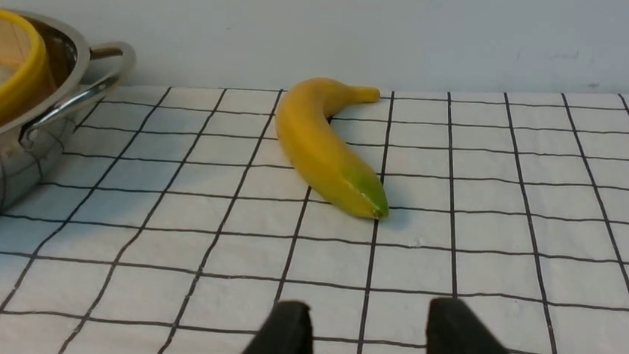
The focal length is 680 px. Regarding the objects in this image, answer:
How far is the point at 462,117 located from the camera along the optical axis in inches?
21.47

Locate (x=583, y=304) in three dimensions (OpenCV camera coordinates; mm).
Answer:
(143, 68, 357)

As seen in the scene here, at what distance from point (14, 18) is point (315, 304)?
307 mm

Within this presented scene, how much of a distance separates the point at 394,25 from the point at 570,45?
144mm

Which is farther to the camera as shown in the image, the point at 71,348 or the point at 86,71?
the point at 86,71

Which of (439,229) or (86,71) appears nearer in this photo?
(439,229)

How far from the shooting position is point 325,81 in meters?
0.54

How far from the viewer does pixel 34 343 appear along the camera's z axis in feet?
1.17

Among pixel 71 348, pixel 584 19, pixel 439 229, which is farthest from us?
pixel 584 19

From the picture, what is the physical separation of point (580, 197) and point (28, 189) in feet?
1.20

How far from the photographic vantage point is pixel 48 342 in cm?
35.6

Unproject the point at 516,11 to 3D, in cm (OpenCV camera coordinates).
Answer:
(15.9, -13.0, 53.0)

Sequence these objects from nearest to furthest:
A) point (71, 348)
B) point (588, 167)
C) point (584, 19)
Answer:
1. point (71, 348)
2. point (588, 167)
3. point (584, 19)

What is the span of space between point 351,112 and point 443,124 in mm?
77

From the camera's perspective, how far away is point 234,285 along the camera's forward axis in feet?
1.26

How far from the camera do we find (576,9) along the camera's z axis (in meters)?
0.52

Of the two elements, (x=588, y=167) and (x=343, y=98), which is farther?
(x=343, y=98)

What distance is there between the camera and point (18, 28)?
1.619ft

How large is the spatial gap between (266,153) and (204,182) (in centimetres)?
5.5

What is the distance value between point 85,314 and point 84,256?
5.1 cm

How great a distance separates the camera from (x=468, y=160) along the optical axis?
487 mm

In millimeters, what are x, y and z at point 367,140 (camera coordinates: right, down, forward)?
(40, -28, 517)

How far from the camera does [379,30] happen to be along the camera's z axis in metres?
0.55
